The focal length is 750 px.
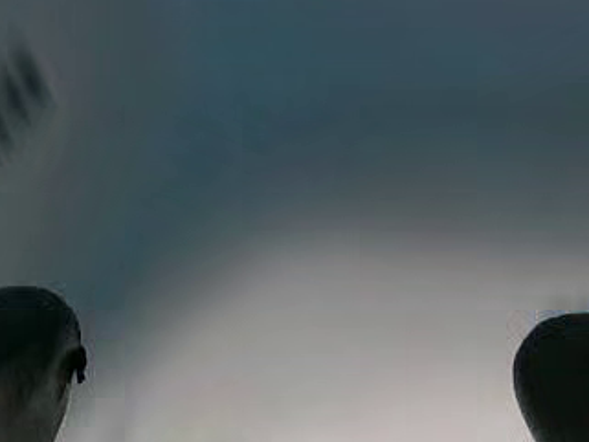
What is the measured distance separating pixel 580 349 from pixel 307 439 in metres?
0.070

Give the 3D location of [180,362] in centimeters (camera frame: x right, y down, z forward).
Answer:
(-2.5, 3.1, 16.1)

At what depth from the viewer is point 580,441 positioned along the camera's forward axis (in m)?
0.088

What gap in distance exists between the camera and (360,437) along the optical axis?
14.1 cm

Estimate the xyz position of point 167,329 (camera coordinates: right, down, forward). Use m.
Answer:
(-0.030, 0.025, 0.169)

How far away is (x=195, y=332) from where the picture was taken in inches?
6.56

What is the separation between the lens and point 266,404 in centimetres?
15.0

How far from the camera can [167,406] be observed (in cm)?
15.2

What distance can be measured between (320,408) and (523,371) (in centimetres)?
5.7

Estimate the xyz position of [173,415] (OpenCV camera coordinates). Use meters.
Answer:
(-0.025, 0.041, 0.151)

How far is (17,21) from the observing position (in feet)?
0.546

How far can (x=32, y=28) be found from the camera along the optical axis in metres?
0.171

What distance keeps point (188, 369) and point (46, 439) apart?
0.230ft

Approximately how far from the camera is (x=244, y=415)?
149 mm

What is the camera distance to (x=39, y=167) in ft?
0.580
